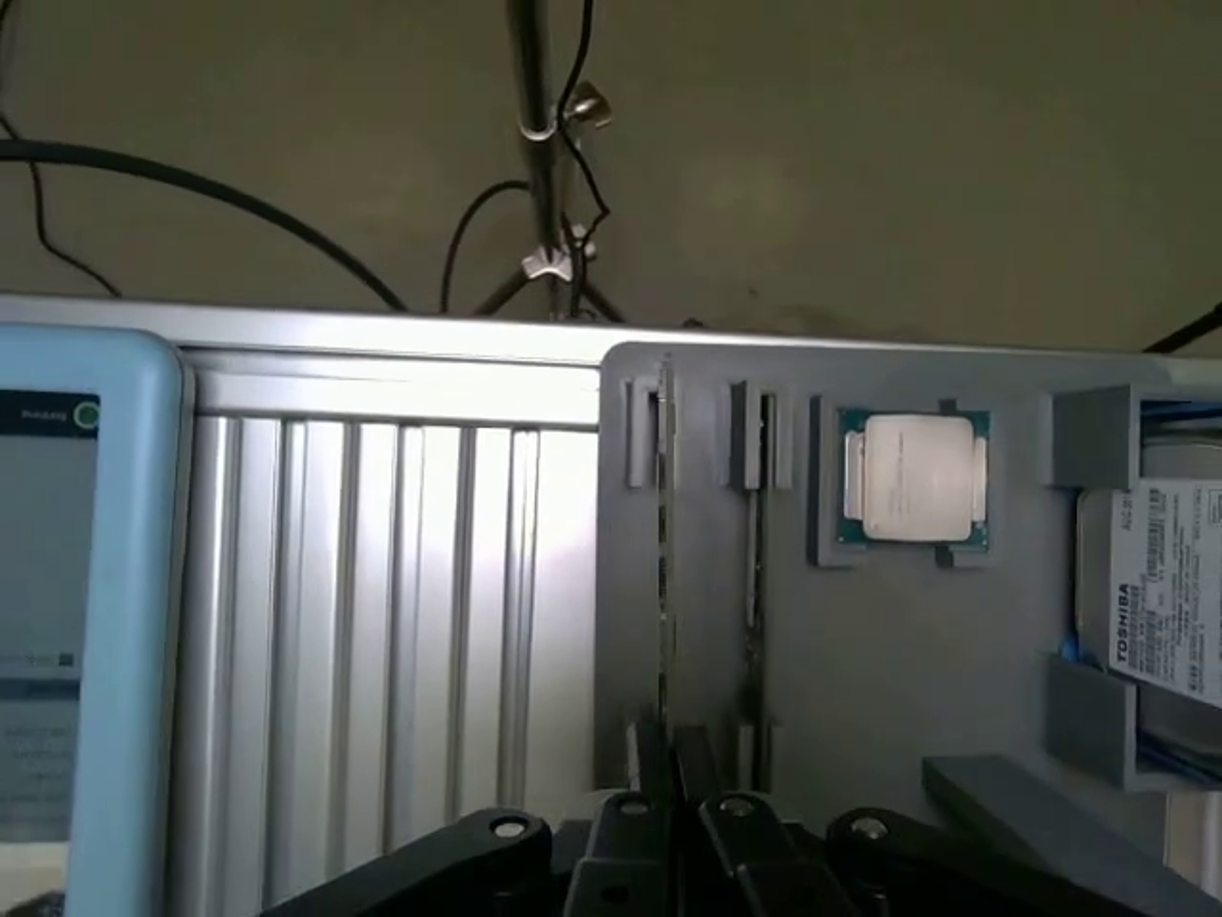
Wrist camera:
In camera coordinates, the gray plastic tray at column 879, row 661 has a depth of 10.3 inches.
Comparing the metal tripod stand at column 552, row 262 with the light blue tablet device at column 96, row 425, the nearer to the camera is the light blue tablet device.
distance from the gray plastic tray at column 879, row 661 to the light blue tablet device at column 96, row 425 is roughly 10.5 inches
